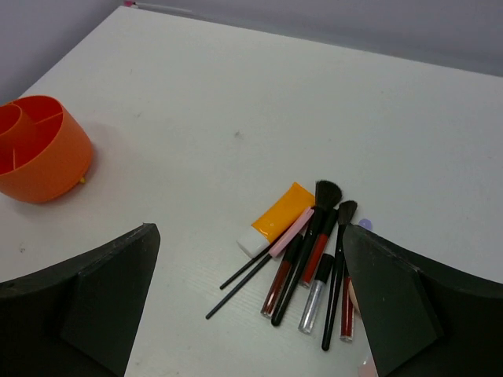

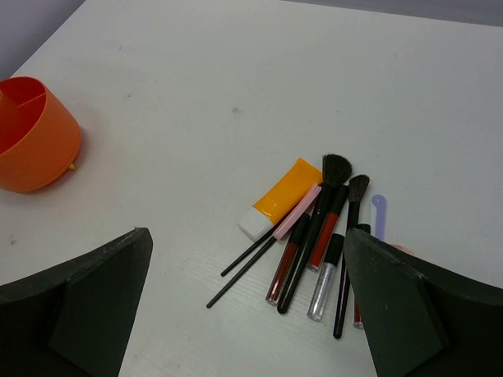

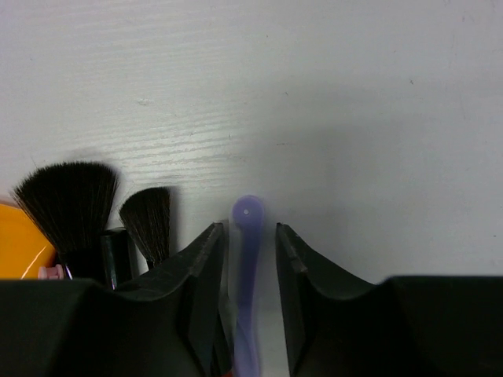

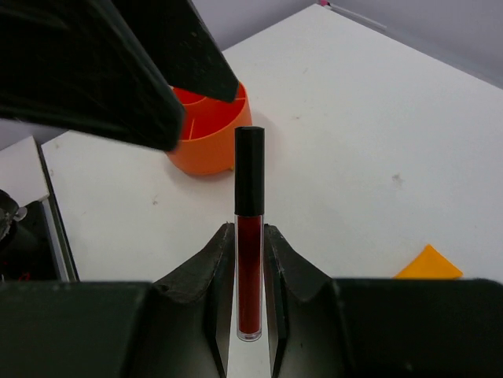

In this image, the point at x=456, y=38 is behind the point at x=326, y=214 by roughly 150 millimetres.
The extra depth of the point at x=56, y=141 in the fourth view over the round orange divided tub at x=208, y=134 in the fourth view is 160 millimetres.
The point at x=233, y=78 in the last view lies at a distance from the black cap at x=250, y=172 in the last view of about 63 millimetres.
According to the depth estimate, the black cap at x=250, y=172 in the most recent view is 133 millimetres from the camera.
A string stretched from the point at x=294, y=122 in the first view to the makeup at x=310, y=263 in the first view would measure 228 millimetres.
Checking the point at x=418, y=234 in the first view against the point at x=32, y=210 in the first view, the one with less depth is the point at x=418, y=234 in the first view.
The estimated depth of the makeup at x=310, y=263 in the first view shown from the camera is 361 millimetres.
